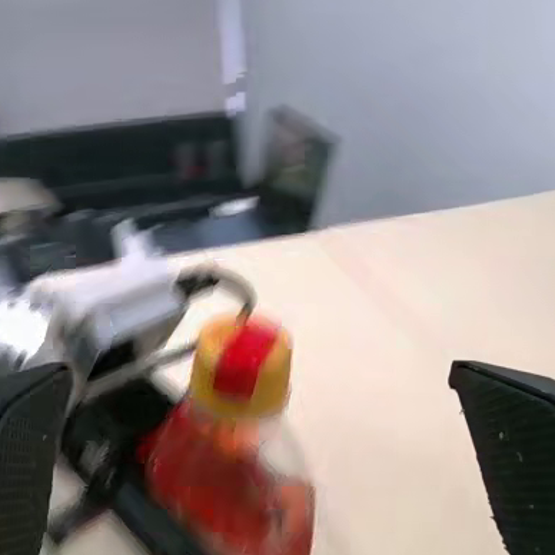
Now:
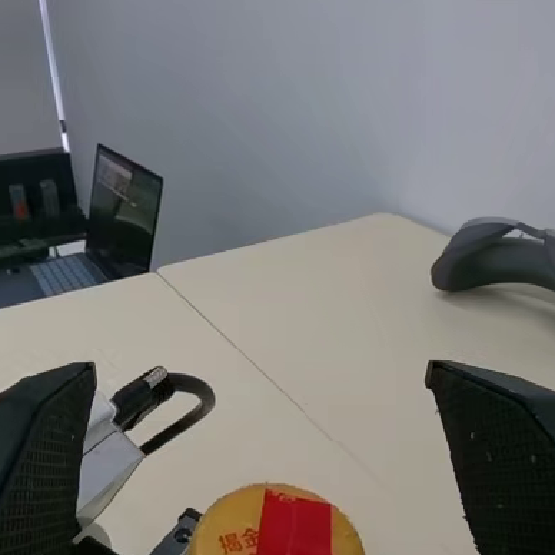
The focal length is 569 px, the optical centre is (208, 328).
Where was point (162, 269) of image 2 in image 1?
[322, 230]
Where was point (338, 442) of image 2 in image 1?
hidden
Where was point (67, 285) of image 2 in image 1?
[231, 239]
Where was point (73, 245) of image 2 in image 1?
[239, 202]
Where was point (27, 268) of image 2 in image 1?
[196, 221]
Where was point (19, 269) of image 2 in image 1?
[188, 222]
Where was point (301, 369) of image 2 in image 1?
[449, 337]
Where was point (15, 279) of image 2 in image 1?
[184, 231]
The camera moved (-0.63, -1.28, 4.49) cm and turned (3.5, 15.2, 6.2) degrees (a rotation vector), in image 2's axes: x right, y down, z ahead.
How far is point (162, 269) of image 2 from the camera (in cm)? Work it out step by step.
Same point in image 1: (322, 230)
Lens distortion: small
Corrected for the turn = (322, 230) rotated by (-3.5, -15.2, -6.2) degrees = (160, 263)
Parallax in y = 263 − 269 = -6 px, too small to triangulate
Estimated depth ≈ 77.6 cm
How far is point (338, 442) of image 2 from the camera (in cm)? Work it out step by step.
Same point in image 1: hidden, so can't triangulate
Estimated depth ≈ 44.8 cm
